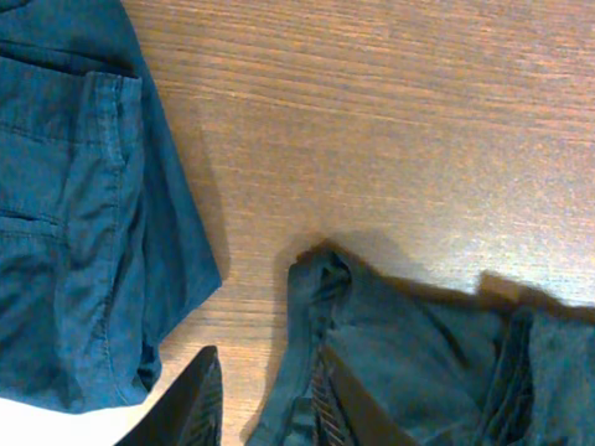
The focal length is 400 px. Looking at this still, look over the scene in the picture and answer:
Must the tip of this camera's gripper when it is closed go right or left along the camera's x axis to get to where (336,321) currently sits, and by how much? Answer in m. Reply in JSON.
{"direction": "right", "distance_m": 0.033}

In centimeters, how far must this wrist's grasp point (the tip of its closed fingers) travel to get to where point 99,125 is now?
18.0

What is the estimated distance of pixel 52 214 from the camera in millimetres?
250

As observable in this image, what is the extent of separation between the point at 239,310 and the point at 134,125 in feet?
0.488

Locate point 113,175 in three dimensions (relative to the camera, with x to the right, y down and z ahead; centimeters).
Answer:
(-10.6, -2.7, 22.4)

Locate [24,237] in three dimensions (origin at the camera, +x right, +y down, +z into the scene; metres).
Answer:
(-0.179, 0.009, 0.250)

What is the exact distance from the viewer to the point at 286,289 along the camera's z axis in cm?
29.5

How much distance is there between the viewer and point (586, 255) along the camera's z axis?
313 millimetres

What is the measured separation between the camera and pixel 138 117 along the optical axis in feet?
0.723

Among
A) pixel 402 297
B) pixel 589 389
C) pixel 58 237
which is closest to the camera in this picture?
pixel 58 237

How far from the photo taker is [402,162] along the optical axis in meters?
0.285

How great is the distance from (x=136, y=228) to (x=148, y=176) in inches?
1.33

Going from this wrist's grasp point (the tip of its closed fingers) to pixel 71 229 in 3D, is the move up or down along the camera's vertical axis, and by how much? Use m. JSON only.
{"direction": "up", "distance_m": 0.030}

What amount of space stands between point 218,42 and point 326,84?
0.247ft

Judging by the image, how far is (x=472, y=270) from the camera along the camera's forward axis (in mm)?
306

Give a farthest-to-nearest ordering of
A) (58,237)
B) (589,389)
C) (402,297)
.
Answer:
(589,389), (402,297), (58,237)

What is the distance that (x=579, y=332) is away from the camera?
1.014ft

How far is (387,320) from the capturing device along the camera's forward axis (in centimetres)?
27.8

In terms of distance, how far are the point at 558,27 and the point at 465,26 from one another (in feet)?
0.206

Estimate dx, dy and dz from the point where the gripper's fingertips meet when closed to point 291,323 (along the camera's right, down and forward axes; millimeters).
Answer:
(3, 40, 201)

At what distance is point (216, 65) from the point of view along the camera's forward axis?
26.0cm

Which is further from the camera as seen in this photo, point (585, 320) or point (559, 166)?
point (585, 320)

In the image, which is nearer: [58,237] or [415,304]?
[58,237]

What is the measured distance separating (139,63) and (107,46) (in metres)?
0.022

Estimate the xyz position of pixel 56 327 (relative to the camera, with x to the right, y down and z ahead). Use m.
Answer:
(-0.156, 0.068, 0.248)

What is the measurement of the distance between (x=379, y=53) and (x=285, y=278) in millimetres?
166

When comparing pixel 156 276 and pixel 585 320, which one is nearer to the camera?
pixel 156 276
